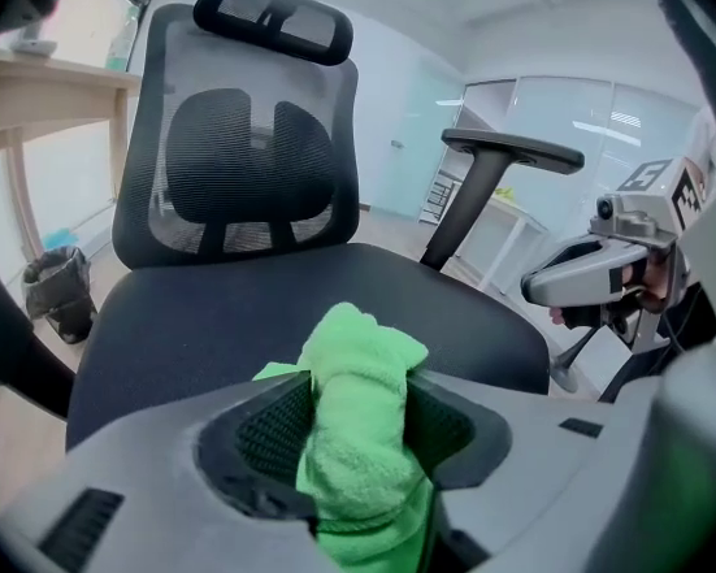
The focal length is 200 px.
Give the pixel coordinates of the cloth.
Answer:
(361, 430)

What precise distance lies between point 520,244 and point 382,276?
2041mm

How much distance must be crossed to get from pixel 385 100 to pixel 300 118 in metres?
2.537

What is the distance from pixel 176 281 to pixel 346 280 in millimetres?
223

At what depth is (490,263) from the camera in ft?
6.047

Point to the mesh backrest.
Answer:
(237, 164)

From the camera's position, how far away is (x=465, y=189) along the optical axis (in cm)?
29.7

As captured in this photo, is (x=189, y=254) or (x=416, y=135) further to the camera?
(x=416, y=135)

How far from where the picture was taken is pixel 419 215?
2949mm

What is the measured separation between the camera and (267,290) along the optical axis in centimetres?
22.1

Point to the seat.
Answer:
(203, 328)

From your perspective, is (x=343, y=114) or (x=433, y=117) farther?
(x=433, y=117)

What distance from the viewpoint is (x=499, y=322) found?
0.779 ft

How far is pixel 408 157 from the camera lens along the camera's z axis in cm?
236.8

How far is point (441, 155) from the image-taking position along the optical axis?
2.440 meters

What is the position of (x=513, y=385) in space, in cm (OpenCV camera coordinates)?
(16.2, 10.5, 16.2)

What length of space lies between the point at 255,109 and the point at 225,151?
3.95 inches

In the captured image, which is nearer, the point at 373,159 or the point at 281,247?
the point at 281,247

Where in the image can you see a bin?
(59, 291)

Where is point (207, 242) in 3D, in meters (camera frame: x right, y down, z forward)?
(-0.287, -0.083, 0.315)

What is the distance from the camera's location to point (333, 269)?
300 mm
